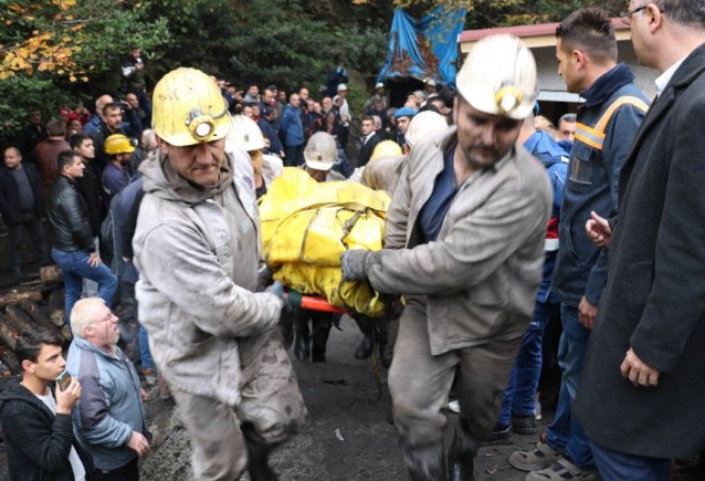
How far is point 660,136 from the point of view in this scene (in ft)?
7.97

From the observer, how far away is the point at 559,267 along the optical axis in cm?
355

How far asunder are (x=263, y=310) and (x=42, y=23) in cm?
787

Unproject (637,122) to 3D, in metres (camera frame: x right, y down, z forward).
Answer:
(1.35, -0.56, 3.16)

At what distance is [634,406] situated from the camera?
253cm

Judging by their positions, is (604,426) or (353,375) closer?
(604,426)

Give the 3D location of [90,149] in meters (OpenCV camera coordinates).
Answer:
(-3.28, -1.13, 8.50)

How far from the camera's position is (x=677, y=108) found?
7.83ft

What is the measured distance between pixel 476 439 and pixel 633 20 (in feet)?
6.84

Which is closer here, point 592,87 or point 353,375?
point 592,87

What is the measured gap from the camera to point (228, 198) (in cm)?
328

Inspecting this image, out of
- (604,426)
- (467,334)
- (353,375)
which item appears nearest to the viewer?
(604,426)

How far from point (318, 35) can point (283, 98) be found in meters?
4.69

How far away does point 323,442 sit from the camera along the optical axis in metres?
4.32

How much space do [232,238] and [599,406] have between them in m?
1.77

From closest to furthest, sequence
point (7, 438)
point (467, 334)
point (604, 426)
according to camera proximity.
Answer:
1. point (604, 426)
2. point (467, 334)
3. point (7, 438)

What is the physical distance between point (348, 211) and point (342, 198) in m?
0.19

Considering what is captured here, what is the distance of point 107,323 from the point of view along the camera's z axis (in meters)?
4.19

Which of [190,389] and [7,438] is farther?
[7,438]

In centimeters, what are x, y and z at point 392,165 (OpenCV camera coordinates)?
(32, -59, 529)

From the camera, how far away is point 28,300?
871 centimetres

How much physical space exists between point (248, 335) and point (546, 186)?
1555 millimetres

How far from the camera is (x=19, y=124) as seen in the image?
1123 centimetres
